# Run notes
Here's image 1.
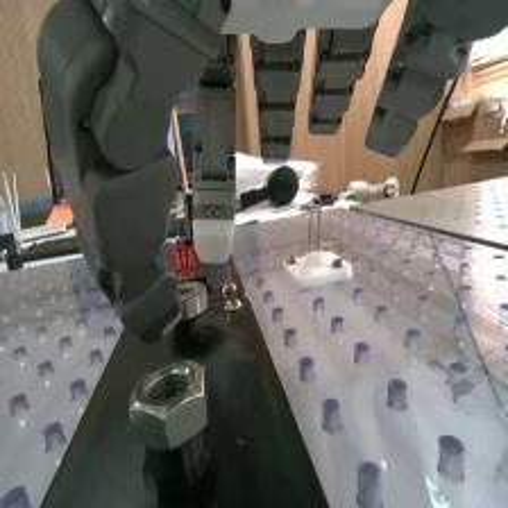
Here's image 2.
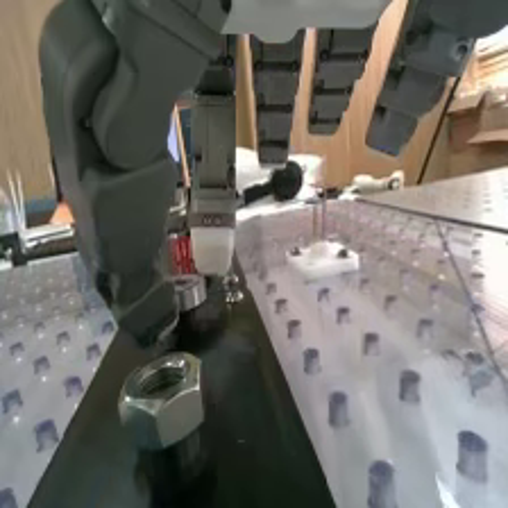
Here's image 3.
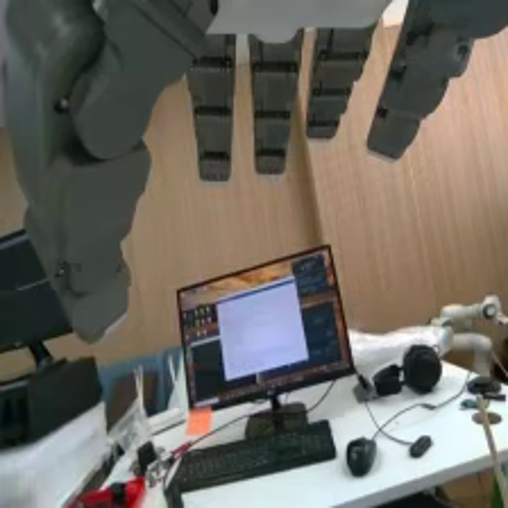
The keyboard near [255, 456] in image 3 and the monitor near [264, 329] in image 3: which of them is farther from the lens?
The monitor.
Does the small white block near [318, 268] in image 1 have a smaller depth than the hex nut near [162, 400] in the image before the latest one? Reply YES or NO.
NO.
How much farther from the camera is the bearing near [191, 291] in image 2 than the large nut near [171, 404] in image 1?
5.8 cm.
